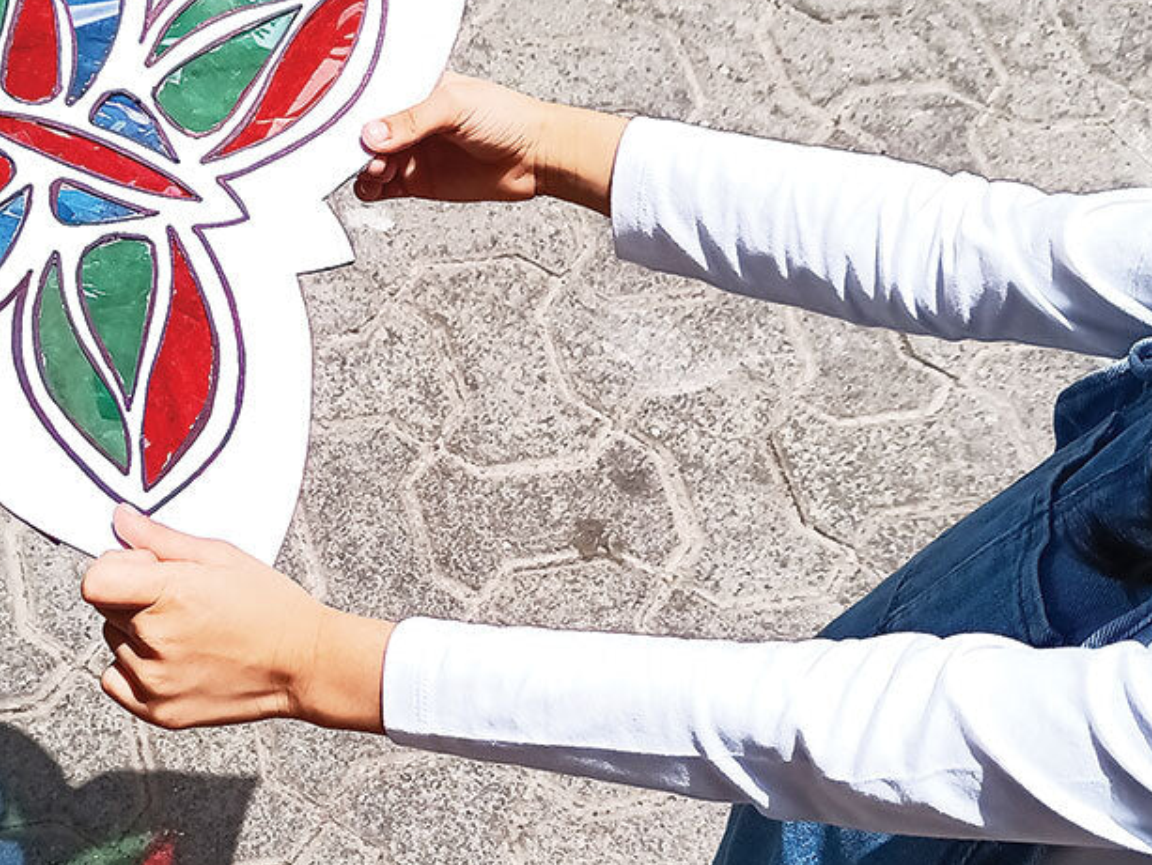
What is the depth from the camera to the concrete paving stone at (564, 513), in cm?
220.9
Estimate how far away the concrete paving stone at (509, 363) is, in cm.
230.3
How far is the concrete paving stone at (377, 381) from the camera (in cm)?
228.1
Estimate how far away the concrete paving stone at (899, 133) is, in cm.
259.6
